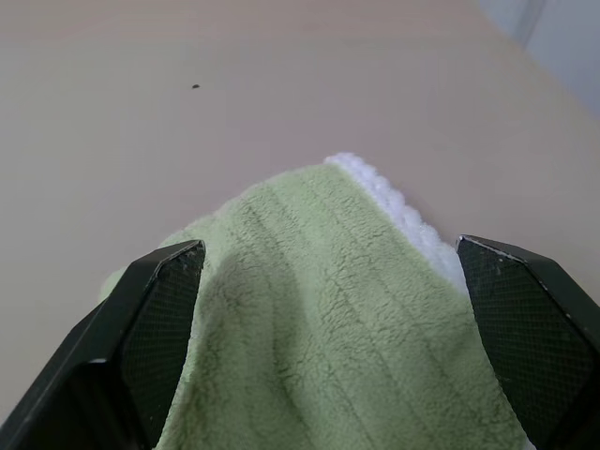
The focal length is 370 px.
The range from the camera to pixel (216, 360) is 8.9 cm.
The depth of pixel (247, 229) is 11.9 cm.
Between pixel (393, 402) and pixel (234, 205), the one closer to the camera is pixel (393, 402).
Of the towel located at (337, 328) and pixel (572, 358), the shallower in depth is pixel (572, 358).
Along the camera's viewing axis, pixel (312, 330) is 9.6 cm out.
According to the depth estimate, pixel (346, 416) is 8.4 cm from the camera.
